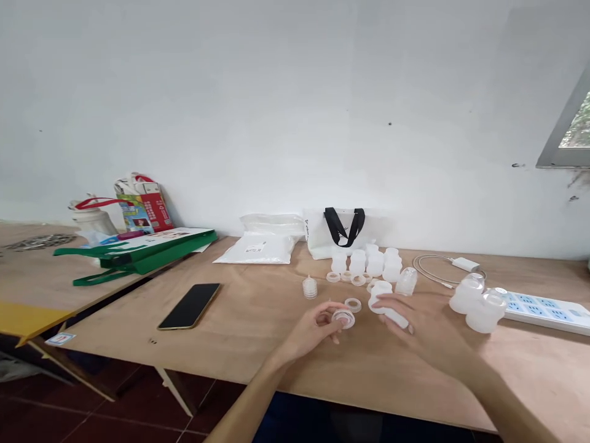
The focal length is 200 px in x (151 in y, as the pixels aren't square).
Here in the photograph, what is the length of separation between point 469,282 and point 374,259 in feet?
0.820

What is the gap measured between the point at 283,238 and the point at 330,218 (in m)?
0.277

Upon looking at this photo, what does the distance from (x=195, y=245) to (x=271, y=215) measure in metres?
0.346

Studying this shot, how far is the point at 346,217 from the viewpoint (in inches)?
24.29

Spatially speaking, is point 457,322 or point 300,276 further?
point 300,276

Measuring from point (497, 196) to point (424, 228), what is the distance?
0.850 ft

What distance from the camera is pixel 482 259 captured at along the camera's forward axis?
63.4cm

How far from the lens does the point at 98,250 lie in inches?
29.45

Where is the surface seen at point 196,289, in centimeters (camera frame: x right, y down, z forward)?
(-28.1, 26.3, 61.8)

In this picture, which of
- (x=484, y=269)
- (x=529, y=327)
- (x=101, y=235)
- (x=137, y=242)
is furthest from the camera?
(x=101, y=235)

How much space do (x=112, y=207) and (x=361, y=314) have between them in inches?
45.63

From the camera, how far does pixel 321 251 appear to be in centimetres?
71.6

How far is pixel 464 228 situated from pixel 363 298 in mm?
501

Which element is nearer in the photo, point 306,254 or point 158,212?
point 306,254

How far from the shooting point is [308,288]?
1.731 ft

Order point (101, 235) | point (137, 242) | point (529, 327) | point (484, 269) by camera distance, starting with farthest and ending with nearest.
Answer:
point (101, 235), point (137, 242), point (484, 269), point (529, 327)

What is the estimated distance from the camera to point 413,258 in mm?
682

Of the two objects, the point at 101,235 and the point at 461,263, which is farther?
the point at 101,235

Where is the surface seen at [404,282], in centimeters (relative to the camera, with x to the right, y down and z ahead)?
(28.3, 20.6, 46.5)

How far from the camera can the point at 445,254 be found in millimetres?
682

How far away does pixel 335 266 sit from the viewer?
0.629 meters

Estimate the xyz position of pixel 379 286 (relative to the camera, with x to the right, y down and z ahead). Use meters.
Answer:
(0.196, 0.198, 0.425)

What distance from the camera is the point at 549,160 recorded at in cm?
52.9
